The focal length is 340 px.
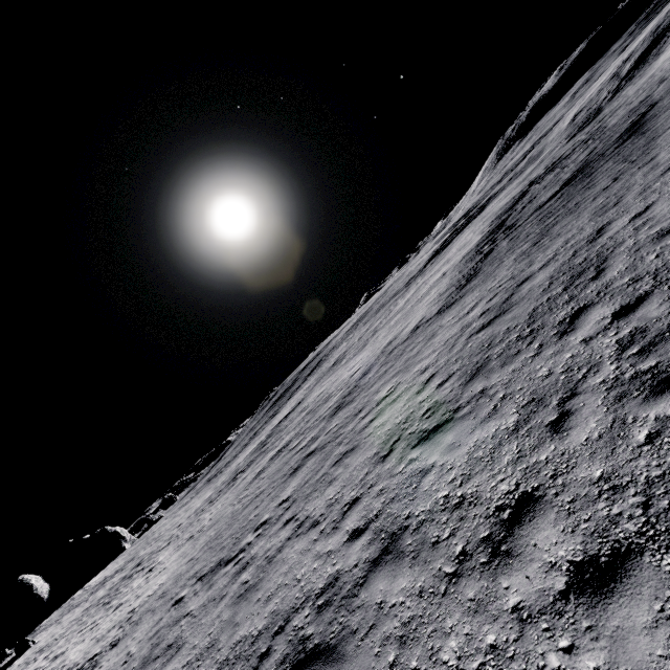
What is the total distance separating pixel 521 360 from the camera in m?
6.41

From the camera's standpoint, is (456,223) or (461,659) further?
(456,223)

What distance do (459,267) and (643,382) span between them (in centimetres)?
1757

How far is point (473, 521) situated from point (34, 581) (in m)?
68.0

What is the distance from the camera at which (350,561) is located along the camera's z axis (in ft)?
18.2

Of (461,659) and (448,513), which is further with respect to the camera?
(448,513)

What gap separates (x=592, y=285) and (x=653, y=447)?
14.8 ft

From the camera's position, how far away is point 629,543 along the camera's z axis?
2.74 meters

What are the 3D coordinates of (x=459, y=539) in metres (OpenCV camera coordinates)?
(1.53, 2.52, 4.13)

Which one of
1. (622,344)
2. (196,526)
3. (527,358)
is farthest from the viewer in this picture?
(196,526)

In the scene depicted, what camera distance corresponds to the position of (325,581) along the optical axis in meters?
5.66

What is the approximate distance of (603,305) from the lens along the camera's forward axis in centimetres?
576

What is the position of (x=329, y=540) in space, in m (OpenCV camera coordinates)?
(-0.11, 4.10, 6.67)

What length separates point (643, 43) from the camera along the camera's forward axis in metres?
29.2

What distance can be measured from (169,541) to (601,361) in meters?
35.0

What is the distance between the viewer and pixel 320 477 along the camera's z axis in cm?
1030

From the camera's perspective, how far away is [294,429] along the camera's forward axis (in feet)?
79.2

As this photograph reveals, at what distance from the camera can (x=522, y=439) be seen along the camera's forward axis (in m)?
4.66

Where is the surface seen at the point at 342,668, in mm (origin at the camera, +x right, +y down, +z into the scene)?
(93, 3946, 3965)

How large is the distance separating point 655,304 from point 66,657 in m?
29.1

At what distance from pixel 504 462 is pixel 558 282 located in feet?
17.7

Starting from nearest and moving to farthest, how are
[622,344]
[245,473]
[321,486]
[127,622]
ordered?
1. [622,344]
2. [321,486]
3. [127,622]
4. [245,473]

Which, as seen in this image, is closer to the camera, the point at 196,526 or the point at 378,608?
the point at 378,608
